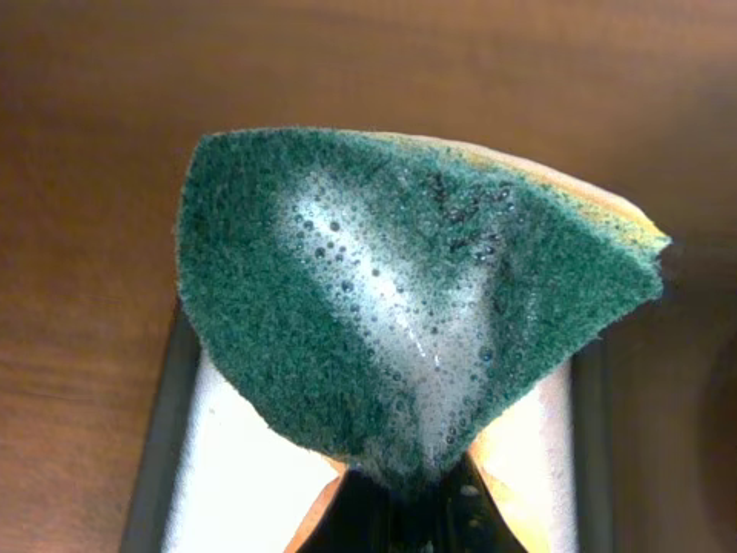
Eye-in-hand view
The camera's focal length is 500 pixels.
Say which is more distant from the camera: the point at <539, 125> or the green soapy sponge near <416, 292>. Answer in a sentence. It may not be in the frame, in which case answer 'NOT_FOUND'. My answer is the point at <539, 125>.
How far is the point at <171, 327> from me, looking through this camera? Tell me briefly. Roughly 0.253 m from the viewpoint.
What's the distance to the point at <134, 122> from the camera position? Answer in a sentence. I'd say 0.299 m.
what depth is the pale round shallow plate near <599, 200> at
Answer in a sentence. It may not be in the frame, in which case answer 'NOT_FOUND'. NOT_FOUND
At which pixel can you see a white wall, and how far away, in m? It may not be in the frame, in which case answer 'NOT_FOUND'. NOT_FOUND
